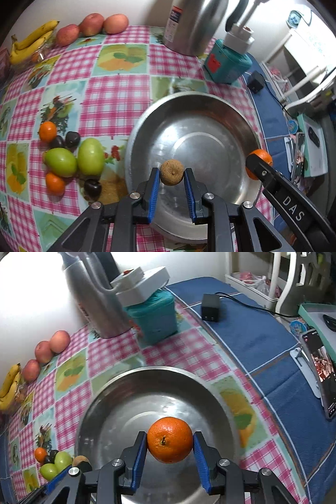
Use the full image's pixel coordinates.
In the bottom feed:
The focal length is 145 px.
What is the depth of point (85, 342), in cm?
32.9
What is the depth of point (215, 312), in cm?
24.2
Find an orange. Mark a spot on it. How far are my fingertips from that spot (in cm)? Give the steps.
Where the fingertips would meet: pixel (169, 438), depth ≈ 12.9 cm
Orange: pixel (170, 440), depth ≈ 10.1 cm
Ahead = object depth − fingertip depth = 10.1 − 12.9 = -2.8 cm
Right of the fingertips ≈ 0.0 cm
Down from the fingertips ≈ -0.7 cm
Total distance = √(ahead² + right² + down²) = √((-2.8)² + 0.0² + (-0.7)²) = 2.9 cm
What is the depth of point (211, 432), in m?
0.183
